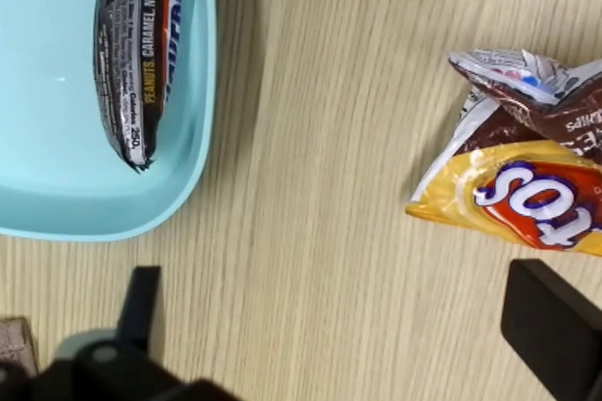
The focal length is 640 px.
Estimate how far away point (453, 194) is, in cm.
28.7
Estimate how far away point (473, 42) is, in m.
0.284
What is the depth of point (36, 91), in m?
0.339
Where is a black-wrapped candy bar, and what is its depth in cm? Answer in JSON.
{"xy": [135, 58], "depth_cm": 27.8}
